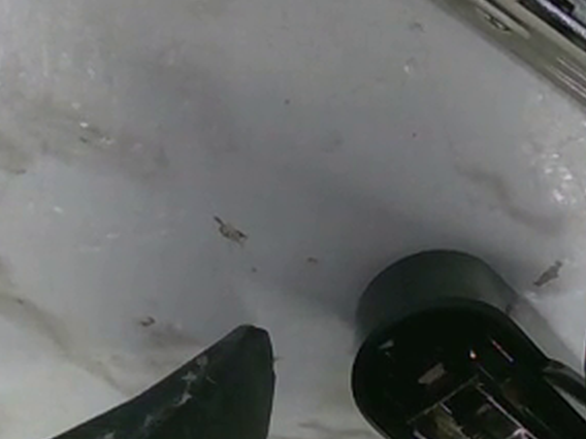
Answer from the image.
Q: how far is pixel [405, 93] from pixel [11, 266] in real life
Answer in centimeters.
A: 6.9 centimeters
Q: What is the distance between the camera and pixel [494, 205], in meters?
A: 0.149 meters
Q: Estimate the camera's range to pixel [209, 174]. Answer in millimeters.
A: 147 millimeters
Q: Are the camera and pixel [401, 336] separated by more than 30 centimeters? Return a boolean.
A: False
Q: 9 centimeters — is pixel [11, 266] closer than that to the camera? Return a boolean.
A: False
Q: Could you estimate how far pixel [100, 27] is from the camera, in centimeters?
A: 13.7 centimeters
